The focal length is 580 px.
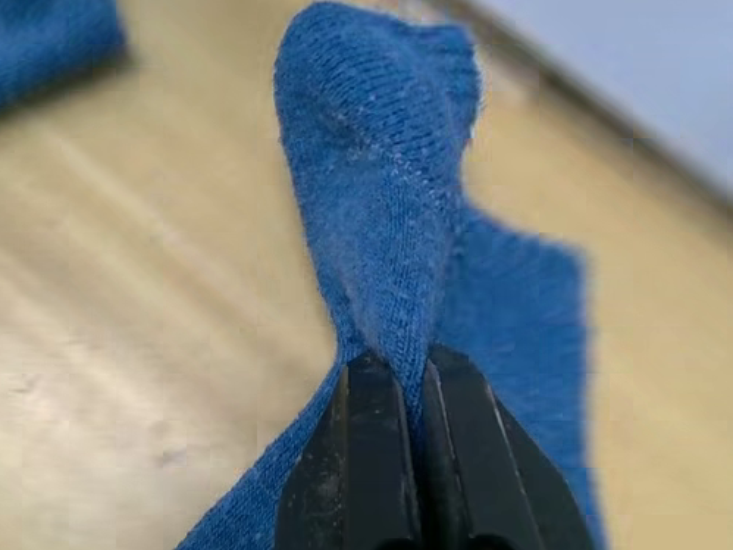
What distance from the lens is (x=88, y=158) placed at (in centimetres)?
15.0

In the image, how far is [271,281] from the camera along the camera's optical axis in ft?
0.46

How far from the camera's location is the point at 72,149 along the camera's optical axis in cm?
15.0

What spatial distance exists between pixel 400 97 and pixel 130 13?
4.12 inches

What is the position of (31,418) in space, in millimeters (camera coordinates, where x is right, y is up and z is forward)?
(-72, -31, 119)

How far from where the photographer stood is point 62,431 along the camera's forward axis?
0.12 meters

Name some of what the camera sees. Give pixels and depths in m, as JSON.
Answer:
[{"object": "blue sock", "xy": [379, 169], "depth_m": 0.112}]

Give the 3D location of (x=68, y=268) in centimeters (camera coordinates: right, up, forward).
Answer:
(-7.2, 0.2, 13.6)

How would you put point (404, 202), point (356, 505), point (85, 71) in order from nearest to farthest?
point (356, 505), point (404, 202), point (85, 71)

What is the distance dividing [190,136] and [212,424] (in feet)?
0.26

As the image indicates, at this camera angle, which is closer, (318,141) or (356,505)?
(356,505)

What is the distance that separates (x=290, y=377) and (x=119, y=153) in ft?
0.25

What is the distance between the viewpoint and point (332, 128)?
0.401 ft

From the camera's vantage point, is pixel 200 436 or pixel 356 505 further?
pixel 200 436

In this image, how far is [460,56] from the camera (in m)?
0.15

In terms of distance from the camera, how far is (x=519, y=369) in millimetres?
126

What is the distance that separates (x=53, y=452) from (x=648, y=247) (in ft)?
0.54

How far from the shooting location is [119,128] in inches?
6.09
